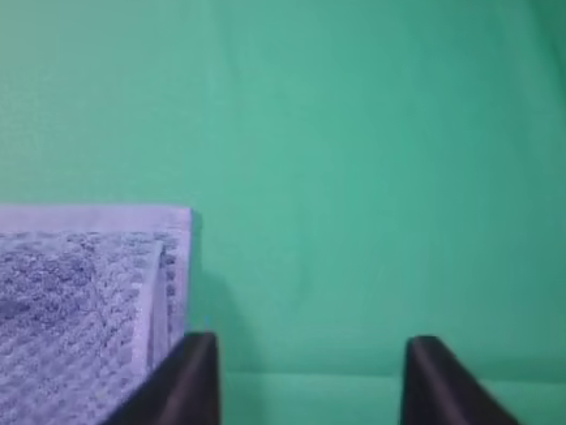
Find the depth of point (238,163). I need it in cm.

37.3 cm

Say how far point (295,254) is from point (98,187). I need it in cm.

11.5 cm

Between point (376,322) and point (403,325), how far is it, in cm?

1.6 cm

What's the range from the camera to point (295,254), in cm?

36.4 cm

What's the camera's distance to point (376,322), in cm?

36.0 cm

Find the depth of point (403,325). I need it in cm.

36.1 cm

I'd like the distance from the camera to point (98,187). I need it in cm.

35.9 cm

Tell me how far it is between point (238,163) and point (270,39). I need it in cm.

8.4 cm

